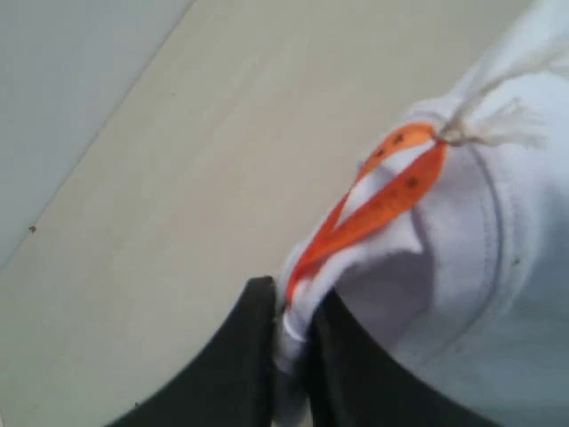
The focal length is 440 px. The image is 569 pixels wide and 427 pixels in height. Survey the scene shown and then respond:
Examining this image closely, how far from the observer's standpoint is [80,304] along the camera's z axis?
0.36 metres

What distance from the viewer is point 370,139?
249mm

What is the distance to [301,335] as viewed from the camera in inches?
3.91

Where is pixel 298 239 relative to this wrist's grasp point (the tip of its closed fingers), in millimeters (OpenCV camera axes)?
(8, -4, 143)

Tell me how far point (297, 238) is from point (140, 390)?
0.523 feet

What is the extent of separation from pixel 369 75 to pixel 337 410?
0.22m

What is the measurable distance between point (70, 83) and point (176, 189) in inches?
4.38

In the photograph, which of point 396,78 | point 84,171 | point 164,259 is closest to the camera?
point 396,78

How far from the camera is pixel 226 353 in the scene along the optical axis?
0.08 m

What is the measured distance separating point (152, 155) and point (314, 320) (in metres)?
0.28

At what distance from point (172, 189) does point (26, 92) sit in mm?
120

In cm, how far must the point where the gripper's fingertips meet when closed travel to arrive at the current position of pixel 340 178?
14.5

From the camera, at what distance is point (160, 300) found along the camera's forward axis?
0.31 m

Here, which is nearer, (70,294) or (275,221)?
(275,221)

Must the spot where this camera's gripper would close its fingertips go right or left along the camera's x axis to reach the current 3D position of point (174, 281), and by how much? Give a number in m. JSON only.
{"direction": "left", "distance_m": 0.078}

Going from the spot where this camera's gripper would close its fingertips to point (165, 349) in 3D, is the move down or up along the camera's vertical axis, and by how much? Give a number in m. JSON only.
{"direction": "down", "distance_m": 0.075}

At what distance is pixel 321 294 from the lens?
10.3 cm

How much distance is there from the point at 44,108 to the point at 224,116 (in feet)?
0.45

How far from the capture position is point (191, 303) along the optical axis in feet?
0.98

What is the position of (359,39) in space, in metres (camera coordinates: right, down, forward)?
(0.046, -0.093, 0.265)

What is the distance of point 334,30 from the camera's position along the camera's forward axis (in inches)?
10.87

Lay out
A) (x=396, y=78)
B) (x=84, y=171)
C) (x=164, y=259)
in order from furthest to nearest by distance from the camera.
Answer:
(x=84, y=171), (x=164, y=259), (x=396, y=78)

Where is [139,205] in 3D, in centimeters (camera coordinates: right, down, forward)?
(-11.2, 0.9, 34.2)

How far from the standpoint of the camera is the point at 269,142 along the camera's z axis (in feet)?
0.94

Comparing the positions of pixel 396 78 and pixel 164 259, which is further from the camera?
pixel 164 259

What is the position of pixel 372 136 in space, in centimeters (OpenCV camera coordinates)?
(5.1, -3.3, 24.9)

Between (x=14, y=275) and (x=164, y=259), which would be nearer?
(x=164, y=259)
